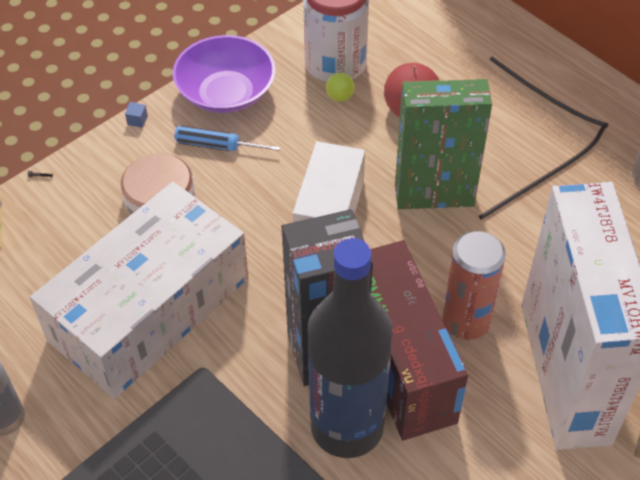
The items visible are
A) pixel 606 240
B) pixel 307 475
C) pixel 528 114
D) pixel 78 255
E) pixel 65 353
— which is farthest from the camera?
pixel 528 114

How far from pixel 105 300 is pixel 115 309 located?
0.052 feet

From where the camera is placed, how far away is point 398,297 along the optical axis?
1085 mm

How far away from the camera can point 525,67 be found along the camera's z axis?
1423 mm

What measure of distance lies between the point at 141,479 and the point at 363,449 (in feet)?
0.728

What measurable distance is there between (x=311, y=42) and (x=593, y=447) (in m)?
0.605

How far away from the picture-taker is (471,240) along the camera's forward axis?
108.7cm

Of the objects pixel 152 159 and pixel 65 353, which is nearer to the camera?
pixel 65 353

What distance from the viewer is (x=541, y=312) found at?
3.640 ft

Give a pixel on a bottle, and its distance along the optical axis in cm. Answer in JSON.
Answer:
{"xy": [349, 358], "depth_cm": 93.8}

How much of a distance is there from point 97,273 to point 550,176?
21.82 inches

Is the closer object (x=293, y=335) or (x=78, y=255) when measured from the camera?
(x=293, y=335)

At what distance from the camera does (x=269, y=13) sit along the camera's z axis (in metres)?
2.382

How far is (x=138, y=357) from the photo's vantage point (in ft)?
3.682

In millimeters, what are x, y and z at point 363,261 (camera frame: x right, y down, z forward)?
(35, 17, 867)

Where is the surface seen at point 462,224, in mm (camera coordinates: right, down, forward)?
(168, -18, 1268)

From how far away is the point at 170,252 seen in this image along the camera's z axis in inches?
44.83

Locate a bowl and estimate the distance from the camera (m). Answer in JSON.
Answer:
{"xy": [224, 73], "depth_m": 1.414}

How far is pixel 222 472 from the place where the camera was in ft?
3.509
